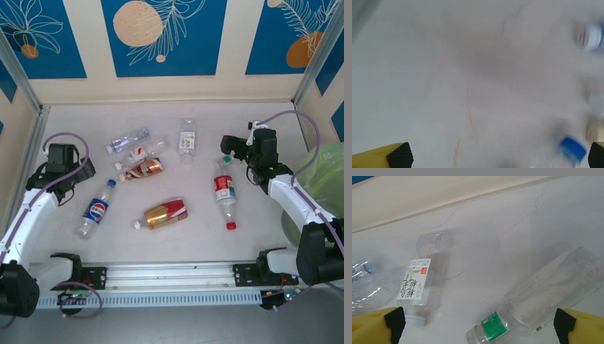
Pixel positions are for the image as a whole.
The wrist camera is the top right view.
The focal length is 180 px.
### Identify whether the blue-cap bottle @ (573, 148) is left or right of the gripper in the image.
Right.

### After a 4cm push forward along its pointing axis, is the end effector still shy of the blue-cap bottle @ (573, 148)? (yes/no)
Yes.

